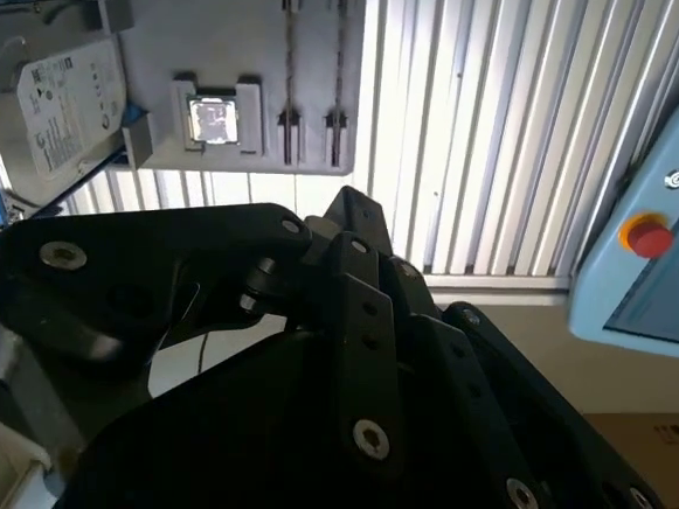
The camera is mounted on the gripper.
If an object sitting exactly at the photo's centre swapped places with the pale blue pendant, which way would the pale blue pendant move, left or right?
left
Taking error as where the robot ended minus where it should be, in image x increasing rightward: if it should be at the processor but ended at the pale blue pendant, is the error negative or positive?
positive
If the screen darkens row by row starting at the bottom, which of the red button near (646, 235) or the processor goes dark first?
the red button
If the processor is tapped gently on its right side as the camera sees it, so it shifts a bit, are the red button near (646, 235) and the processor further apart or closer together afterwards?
further apart
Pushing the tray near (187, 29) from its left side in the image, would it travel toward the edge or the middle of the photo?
the middle
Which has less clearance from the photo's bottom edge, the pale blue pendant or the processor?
the pale blue pendant
